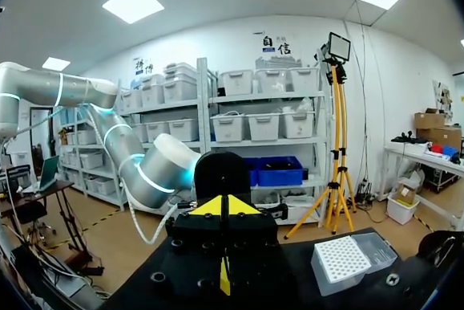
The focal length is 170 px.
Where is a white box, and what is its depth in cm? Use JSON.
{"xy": [264, 125], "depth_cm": 140.4}
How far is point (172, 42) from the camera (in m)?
2.193
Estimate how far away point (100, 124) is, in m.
0.416
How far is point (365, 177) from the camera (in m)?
1.688
